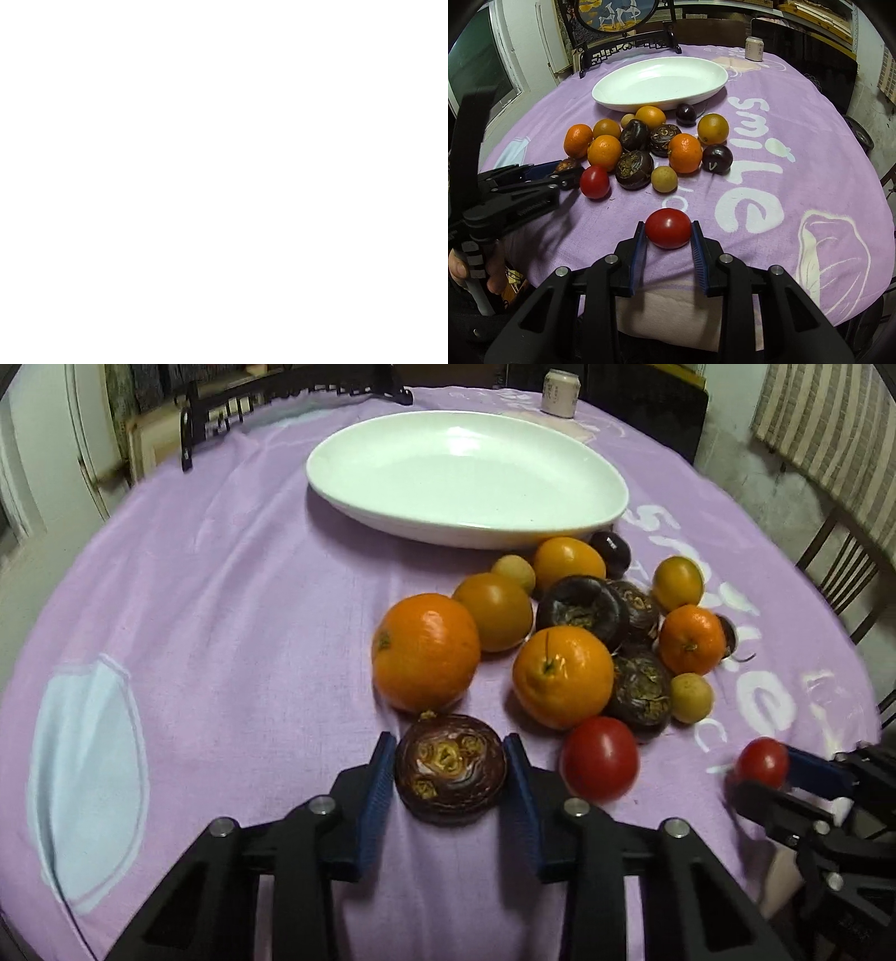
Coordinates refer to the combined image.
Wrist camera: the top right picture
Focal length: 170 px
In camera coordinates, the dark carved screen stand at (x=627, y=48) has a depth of 50.3 centimetres.
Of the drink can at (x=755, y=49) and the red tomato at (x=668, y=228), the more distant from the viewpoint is the drink can.
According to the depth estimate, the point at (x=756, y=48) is 38.4 centimetres from the camera.
